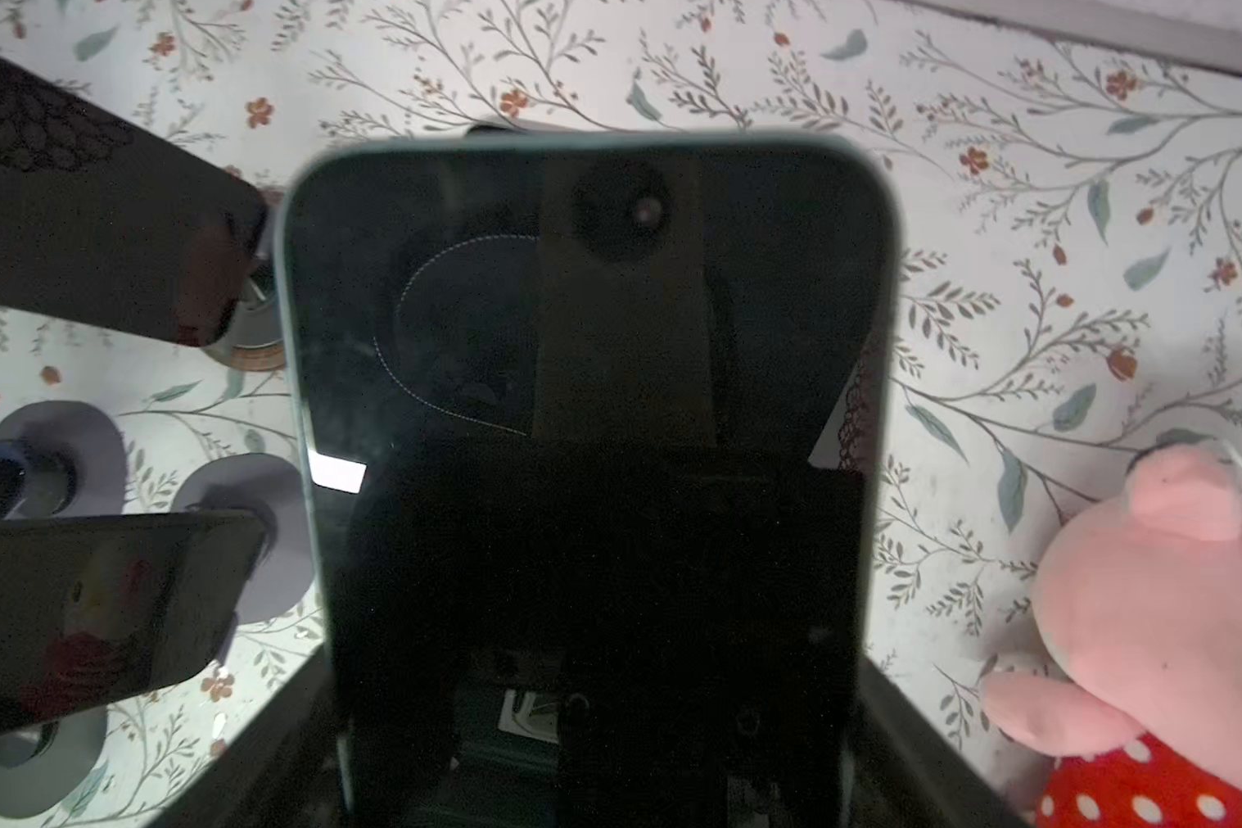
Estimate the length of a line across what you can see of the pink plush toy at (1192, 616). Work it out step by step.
Actual span ~ 10.7 cm
Opposite edges: (1163, 743), (1226, 468)
Span in pixels = sqrt((1226 - 1163)**2 + (743 - 468)**2) = 282 px
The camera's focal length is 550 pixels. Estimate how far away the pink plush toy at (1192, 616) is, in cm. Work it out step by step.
Distance = focal length * actual span / span in pixels = 550 * 10.7 / 282 = 20.9 cm
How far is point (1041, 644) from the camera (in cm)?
28.3
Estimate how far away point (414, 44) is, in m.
0.318
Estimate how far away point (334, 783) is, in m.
0.075
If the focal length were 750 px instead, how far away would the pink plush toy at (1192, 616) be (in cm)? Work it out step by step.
Distance = focal length * actual span / span in pixels = 750 * 10.7 / 282 = 28.5 cm
